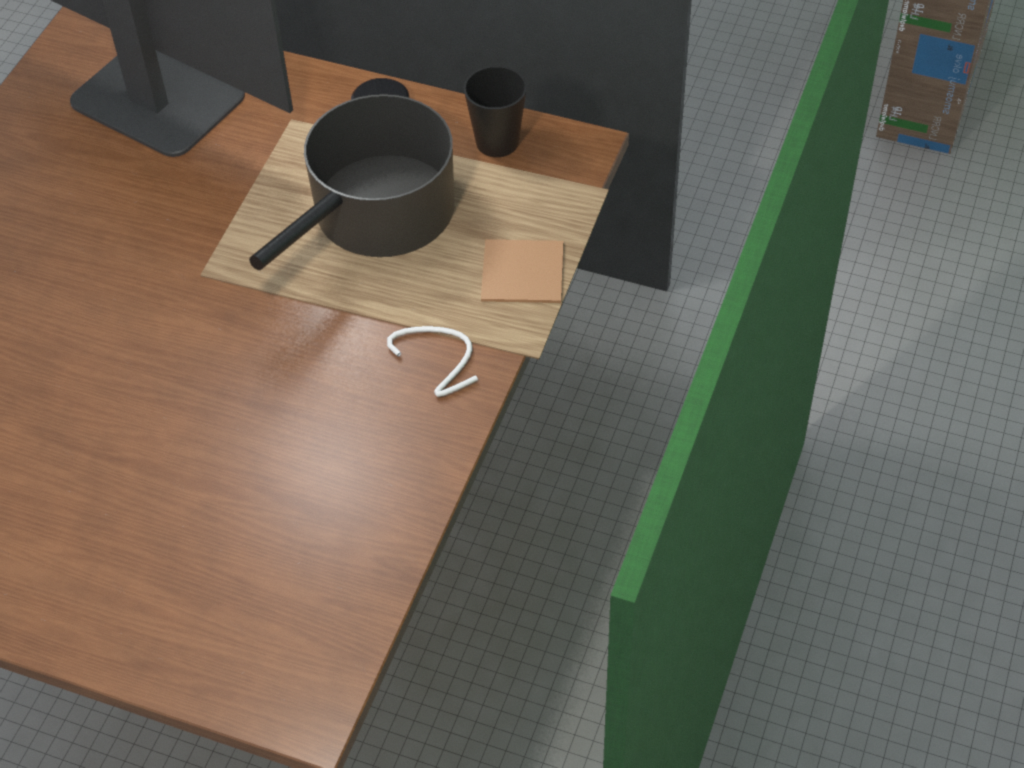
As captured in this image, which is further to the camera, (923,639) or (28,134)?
(923,639)

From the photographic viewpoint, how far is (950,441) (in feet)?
9.502

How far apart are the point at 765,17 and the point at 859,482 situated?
117.0 centimetres

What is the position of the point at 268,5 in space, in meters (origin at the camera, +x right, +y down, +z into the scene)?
(-0.313, -0.486, 2.204)

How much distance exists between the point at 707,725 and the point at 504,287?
713 millimetres

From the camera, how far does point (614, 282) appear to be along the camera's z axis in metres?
3.130

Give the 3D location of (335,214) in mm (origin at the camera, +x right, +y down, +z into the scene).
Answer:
(-235, -226, 2287)

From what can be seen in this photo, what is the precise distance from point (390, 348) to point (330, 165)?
32.9 cm

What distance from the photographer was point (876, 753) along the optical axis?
2.553 meters

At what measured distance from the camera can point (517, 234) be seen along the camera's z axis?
92.51 inches

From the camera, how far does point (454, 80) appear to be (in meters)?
2.890

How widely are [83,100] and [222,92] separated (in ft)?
0.670

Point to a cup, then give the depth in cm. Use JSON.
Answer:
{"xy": [496, 108], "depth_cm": 235.4}

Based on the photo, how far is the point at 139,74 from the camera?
96.63 inches

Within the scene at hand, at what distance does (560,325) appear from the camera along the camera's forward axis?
307.1 cm

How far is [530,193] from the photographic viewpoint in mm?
2396

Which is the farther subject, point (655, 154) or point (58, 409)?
point (655, 154)

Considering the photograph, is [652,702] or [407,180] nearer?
[652,702]

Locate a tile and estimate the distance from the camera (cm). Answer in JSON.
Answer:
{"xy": [522, 271], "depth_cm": 230.1}
